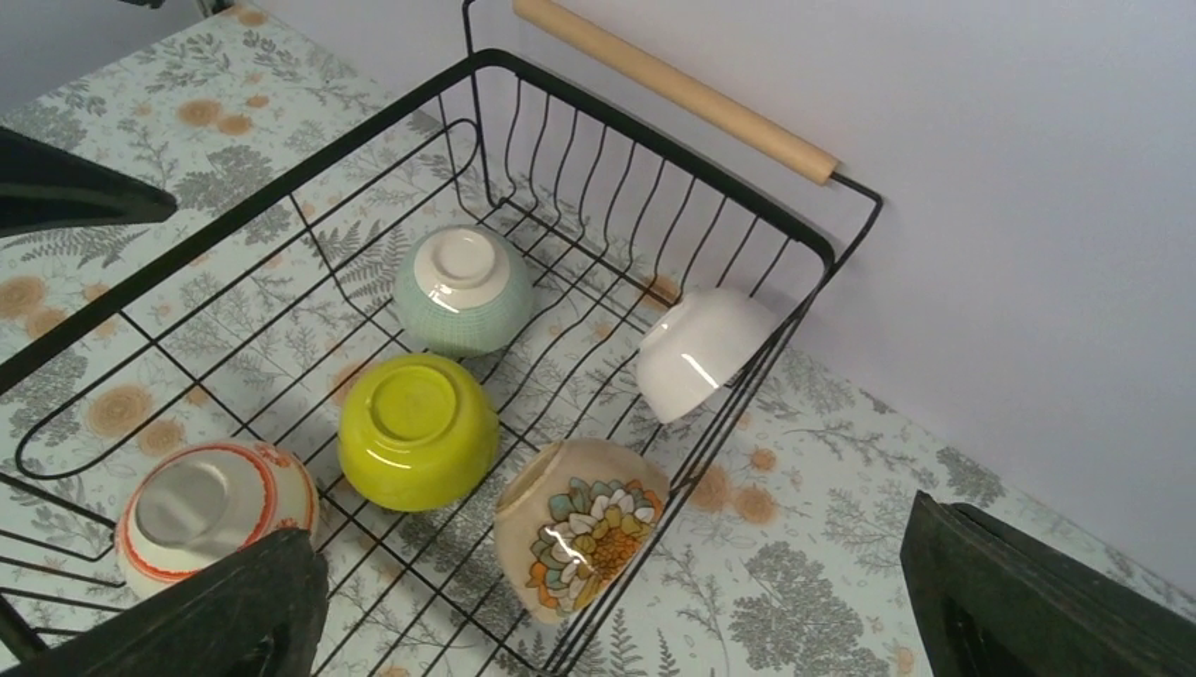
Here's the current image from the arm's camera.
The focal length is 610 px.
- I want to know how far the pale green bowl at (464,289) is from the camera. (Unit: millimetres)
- Somewhere near 444 millimetres.
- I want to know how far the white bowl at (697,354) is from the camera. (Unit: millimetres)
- Somewhere near 387 millimetres.
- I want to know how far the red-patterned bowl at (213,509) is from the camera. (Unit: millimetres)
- Somewhere near 344 millimetres.
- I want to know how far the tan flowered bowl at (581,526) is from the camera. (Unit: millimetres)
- Somewhere near 317 millimetres.
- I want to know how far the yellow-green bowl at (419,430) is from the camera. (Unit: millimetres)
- Somewhere near 391 millimetres.
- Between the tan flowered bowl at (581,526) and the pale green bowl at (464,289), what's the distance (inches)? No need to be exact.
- My estimate is 8 inches.
